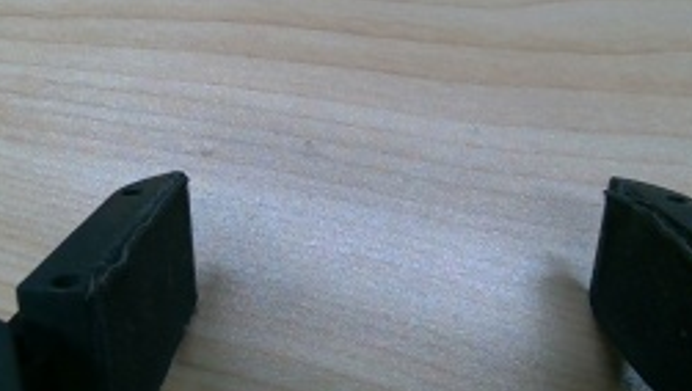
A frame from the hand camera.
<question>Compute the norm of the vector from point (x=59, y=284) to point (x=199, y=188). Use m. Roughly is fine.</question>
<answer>0.05 m or so.</answer>
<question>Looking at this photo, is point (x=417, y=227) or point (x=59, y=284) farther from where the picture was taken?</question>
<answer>That's point (x=417, y=227).</answer>
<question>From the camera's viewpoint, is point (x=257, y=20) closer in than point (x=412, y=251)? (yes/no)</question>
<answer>No.</answer>
